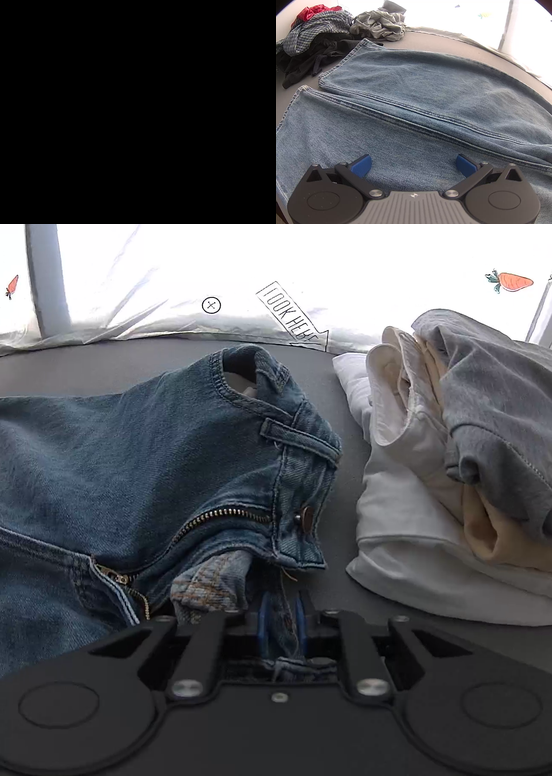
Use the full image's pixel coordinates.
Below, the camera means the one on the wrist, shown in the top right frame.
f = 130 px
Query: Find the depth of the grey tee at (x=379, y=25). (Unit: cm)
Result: 36.8cm
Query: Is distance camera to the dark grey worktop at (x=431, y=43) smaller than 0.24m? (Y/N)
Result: N
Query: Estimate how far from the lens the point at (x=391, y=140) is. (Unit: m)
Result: 0.166m
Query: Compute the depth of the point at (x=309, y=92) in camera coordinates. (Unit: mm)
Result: 207mm
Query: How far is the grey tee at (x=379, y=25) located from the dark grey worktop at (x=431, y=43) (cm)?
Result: 21.2cm
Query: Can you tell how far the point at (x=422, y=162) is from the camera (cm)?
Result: 15.1cm
